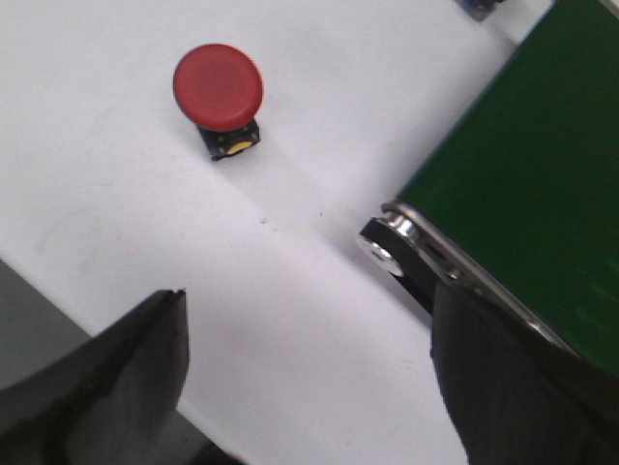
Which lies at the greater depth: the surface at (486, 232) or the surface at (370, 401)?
The surface at (370, 401).
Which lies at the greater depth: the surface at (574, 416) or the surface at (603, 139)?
The surface at (603, 139).
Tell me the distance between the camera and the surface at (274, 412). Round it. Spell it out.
Twenty-seven centimetres.
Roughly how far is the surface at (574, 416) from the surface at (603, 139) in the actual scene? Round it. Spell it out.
Twenty-one centimetres.
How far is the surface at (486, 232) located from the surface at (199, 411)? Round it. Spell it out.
Eighteen centimetres.
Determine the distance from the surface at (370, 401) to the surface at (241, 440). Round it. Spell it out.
Eight centimetres.
